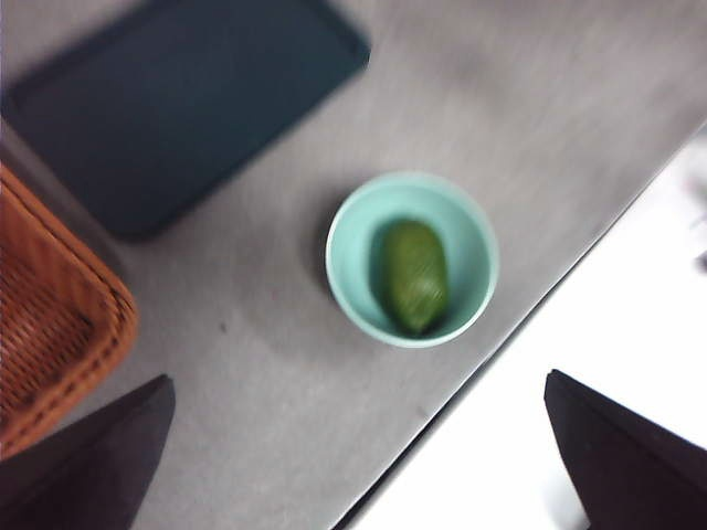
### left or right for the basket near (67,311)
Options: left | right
left

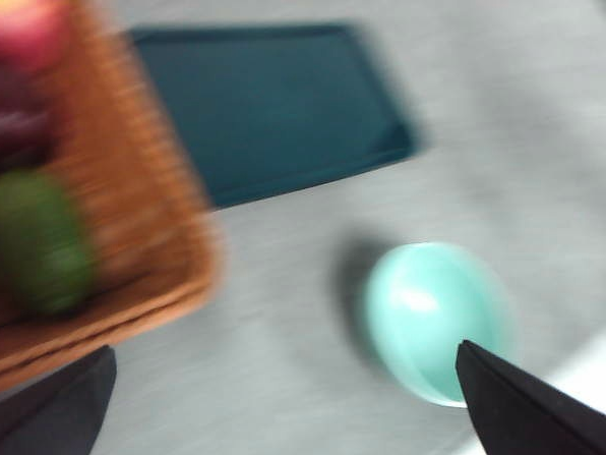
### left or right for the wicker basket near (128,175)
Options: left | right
left

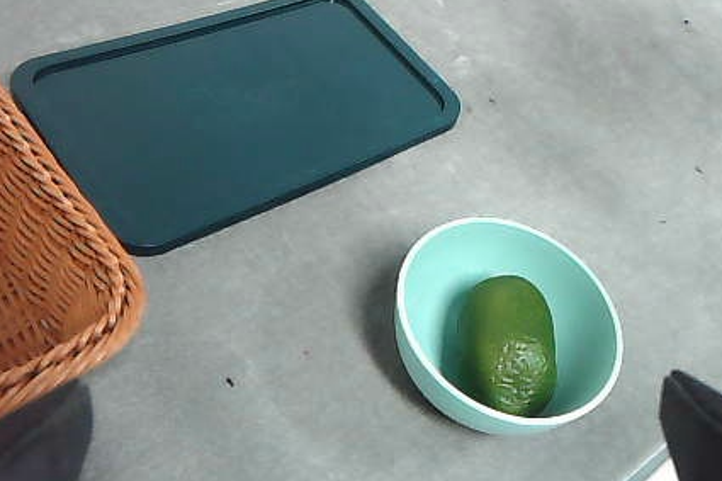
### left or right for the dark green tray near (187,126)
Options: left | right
left

